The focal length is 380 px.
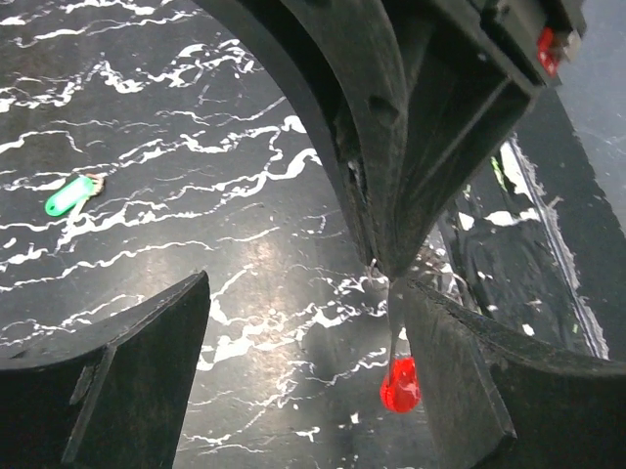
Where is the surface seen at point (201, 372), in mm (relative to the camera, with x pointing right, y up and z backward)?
(-79, -104, -292)

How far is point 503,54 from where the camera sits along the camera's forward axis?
0.098 m

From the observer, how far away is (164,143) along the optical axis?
1.201 ft

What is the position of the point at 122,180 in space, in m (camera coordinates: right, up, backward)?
(-0.171, 0.053, -0.357)

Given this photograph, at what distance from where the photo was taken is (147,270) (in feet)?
1.065

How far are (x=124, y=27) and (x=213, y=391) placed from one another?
39.8 cm

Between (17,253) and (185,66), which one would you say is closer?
(17,253)

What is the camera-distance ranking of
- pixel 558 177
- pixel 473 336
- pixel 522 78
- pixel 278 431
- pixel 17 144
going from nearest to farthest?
pixel 473 336 < pixel 522 78 < pixel 278 431 < pixel 558 177 < pixel 17 144

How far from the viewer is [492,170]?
32.7 cm

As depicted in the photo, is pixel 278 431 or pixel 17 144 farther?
pixel 17 144

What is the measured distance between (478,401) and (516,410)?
0.051ft

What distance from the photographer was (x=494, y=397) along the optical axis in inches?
2.88

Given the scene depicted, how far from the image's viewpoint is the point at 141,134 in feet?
1.221

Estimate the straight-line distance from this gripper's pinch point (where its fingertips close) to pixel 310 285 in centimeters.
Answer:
15.9

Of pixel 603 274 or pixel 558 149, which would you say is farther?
pixel 558 149

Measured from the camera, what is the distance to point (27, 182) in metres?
0.367

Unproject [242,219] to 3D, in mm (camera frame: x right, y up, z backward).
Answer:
(-55, 15, -332)

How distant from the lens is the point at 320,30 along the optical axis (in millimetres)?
79

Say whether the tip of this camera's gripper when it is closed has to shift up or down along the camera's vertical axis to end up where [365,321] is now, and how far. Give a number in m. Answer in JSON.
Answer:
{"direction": "down", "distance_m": 0.046}

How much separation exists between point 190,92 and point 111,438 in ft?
1.202

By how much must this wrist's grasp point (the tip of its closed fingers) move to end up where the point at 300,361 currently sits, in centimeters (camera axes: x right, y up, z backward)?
(-0.2, -7.4, -13.9)

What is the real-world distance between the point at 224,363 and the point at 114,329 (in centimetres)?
21.6

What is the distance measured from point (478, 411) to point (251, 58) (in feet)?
1.284

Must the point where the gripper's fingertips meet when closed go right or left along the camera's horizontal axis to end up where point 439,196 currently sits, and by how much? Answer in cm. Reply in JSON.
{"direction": "right", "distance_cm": 5.1}

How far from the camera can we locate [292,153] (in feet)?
1.143

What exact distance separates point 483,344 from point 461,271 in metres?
0.235

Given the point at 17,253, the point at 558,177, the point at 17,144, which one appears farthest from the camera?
the point at 17,144
